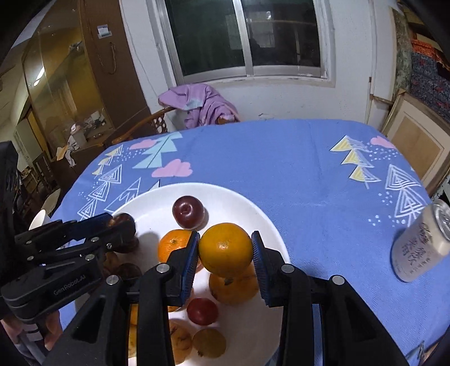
### For a two-finger grasp, how wide is the yellow orange at column 225, row 249? A rough figure will do.
approx. 4cm

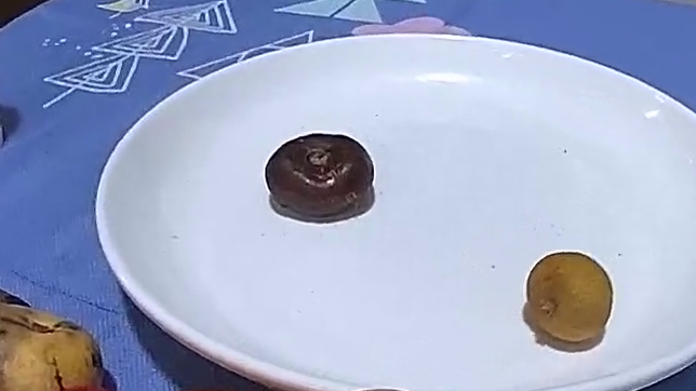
### For a two-finger grasp, how wide is the dark brown fruit at column 319, row 176? A rough figure will do.
approx. 4cm

